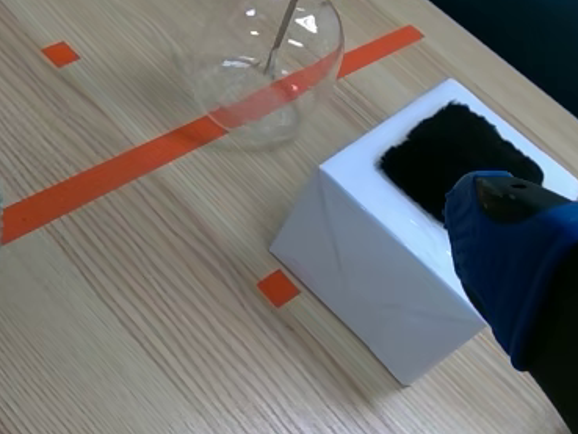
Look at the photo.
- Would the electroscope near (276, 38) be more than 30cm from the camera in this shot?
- Yes.
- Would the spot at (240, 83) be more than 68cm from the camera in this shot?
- No.
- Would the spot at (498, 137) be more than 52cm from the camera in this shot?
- No.
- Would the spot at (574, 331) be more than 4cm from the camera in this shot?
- Yes.
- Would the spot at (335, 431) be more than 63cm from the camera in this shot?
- No.
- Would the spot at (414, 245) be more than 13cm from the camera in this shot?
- Yes.
